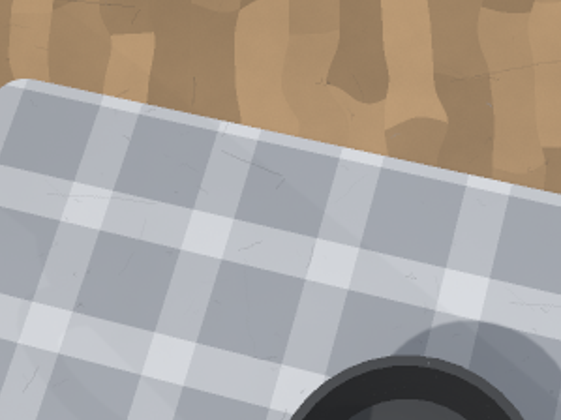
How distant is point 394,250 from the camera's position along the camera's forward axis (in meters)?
0.34

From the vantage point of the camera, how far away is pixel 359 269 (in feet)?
1.10

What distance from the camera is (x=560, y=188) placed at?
337mm

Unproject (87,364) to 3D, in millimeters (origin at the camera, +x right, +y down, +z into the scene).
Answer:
(-76, 62, 340)

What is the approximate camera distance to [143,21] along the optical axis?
1.279 ft

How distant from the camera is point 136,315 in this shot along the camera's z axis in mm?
344

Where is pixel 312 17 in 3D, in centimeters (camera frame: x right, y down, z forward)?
(1.5, -8.2, 37.8)

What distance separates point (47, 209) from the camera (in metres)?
0.36

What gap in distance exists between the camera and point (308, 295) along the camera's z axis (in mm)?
336

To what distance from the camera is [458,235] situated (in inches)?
13.18

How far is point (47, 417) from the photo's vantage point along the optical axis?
0.34 m

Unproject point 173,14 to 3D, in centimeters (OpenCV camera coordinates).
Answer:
(-4.6, -8.4, 38.9)
